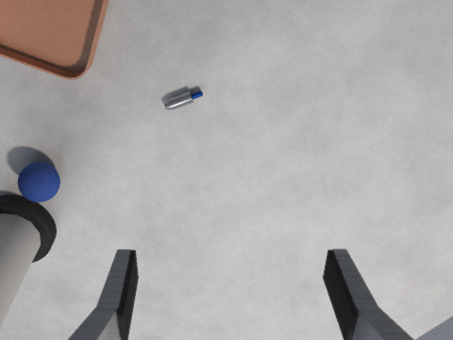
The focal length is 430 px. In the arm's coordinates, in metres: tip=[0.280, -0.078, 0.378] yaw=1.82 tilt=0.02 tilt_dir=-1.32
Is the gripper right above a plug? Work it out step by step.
Plug: pixel (182, 100)
Spot straight below the gripper: (218, 45)
Error right in the image: about -0.033 m
Error up in the image: about -0.050 m
Image right, in the arm's axes = (cos(yaw), sin(yaw)) = (cos(1.82), sin(1.82)) = (-0.247, 0.969)
Image up, in the arm's axes = (-sin(yaw), cos(yaw)) = (-0.969, -0.247)
Move = error right * image right + error up * image up = -0.033 * (-0.247, 0.969) + (-0.050) * (-0.969, -0.247) = (0.057, -0.020) m
New position = tip + move = (0.280, -0.078) + (0.057, -0.020) = (0.337, -0.098) m
Distance to move = sqrt(0.057^2 + (-0.020)^2) = 0.060 m
Lined up (within 0.02 m)? 0.060 >= 0.02, so no
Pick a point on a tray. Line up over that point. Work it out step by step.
Tray: pixel (43, 33)
Spot straight below the gripper: (218, 45)
Error right in the image: about -0.161 m
Error up in the image: about 0.012 m
Image right, in the arm's axes = (cos(yaw), sin(yaw)) = (cos(1.82), sin(1.82)) = (-0.247, 0.969)
Image up, in the arm's axes = (-sin(yaw), cos(yaw)) = (-0.969, -0.247)
Move = error right * image right + error up * image up = -0.161 * (-0.247, 0.969) + 0.012 * (-0.969, -0.247) = (0.028, -0.159) m
New position = tip + move = (0.280, -0.078) + (0.028, -0.159) = (0.308, -0.237) m
Distance to move = sqrt(0.028^2 + (-0.159)^2) = 0.161 m
Lined up before the move (within 0.02 m)? 0.161 >= 0.02, so no
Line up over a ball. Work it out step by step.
Ball: pixel (39, 181)
Spot straight below the gripper: (218, 45)
Error right in the image: about -0.180 m
Error up in the image: about -0.128 m
Image right, in the arm's axes = (cos(yaw), sin(yaw)) = (cos(1.82), sin(1.82)) = (-0.247, 0.969)
Image up, in the arm's axes = (-sin(yaw), cos(yaw)) = (-0.969, -0.247)
Move = error right * image right + error up * image up = -0.180 * (-0.247, 0.969) + (-0.128) * (-0.969, -0.247) = (0.168, -0.143) m
New position = tip + move = (0.280, -0.078) + (0.168, -0.143) = (0.448, -0.221) m
Distance to move = sqrt(0.168^2 + (-0.143)^2) = 0.221 m
Lined up before the move (within 0.02 m)? 0.221 >= 0.02, so no
